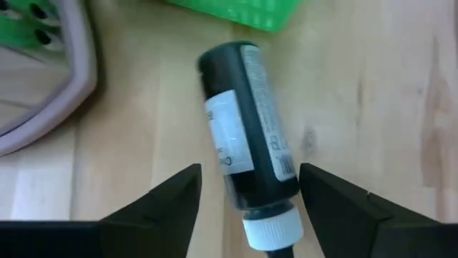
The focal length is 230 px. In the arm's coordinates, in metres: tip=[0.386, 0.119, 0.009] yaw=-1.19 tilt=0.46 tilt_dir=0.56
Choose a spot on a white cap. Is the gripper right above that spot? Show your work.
White cap: pixel (273, 229)
Going straight down, the gripper lands at: (252, 171)
Offset right in the picture ≈ 0.008 m
Offset up in the picture ≈ -0.023 m
Picture right, in the arm's axes = (cos(yaw), sin(yaw)) = (cos(-1.19), sin(-1.19)) = (0.372, -0.928)
Picture up, in the arm's axes = (-sin(yaw), cos(yaw)) = (0.928, 0.372)
Move = offset right × picture right + offset up × picture up = 0.008 × (0.372, -0.928) + (-0.023) × (0.928, 0.372) = (-0.018, -0.016) m
Goal = tip + move = (0.386, 0.119) + (-0.018, -0.016) = (0.368, 0.103) m
Length of the move = √((-0.018)² + (-0.016)²) = 0.024 m
Lined up (within 0.02 m)? 0.024 ≥ 0.02, so no
